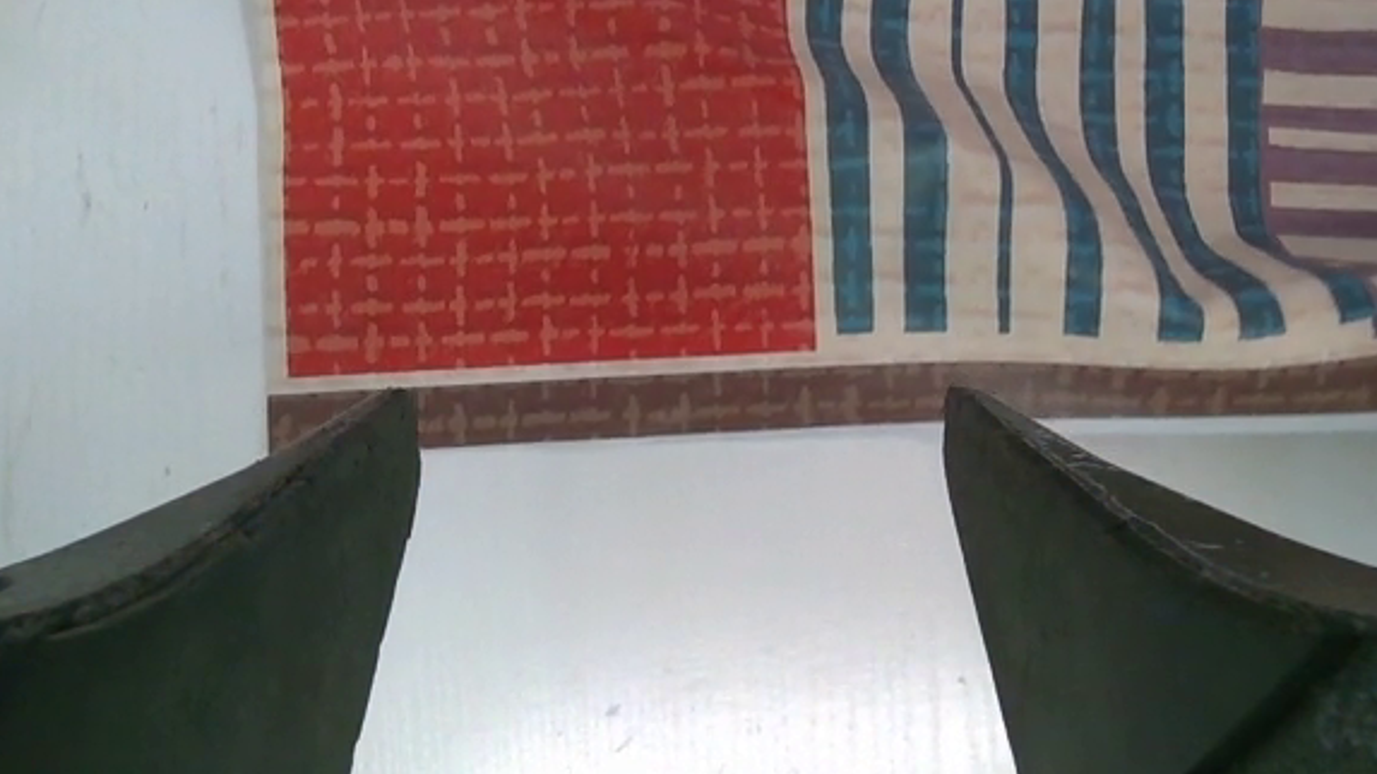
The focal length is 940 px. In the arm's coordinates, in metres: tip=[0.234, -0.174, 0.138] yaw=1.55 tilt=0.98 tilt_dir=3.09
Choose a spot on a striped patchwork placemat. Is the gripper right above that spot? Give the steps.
Striped patchwork placemat: at (736, 75)
Spot straight below the gripper: (666, 409)
Error right in the picture ≈ 0.021 m
Error up in the picture ≈ 0.098 m
Picture right, in the arm's axes = (cos(yaw), sin(yaw)) = (cos(1.55), sin(1.55)) = (0.021, 1.000)
Picture up, in the arm's axes = (-sin(yaw), cos(yaw)) = (-1.000, 0.021)
Move = error right × picture right + error up × picture up = 0.021 × (0.021, 1.000) + 0.098 × (-1.000, 0.021) = (-0.098, 0.023) m
Goal = tip + move = (0.234, -0.174) + (-0.098, 0.023) = (0.136, -0.151) m
Distance to move = √((-0.098)² + 0.023²) = 0.101 m
Lined up (within 0.02 m)? 0.101 ≥ 0.02, so no
